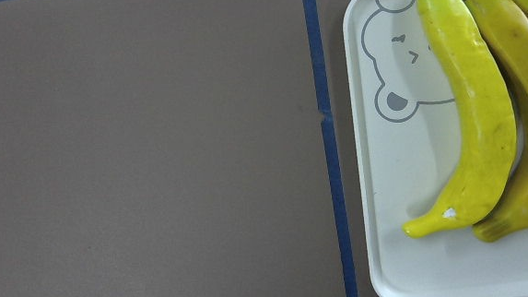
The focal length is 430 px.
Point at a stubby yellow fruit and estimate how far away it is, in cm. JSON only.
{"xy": [471, 193], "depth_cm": 32.5}
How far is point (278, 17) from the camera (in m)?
0.34
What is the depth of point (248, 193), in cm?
35.7
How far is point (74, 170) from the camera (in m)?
0.36
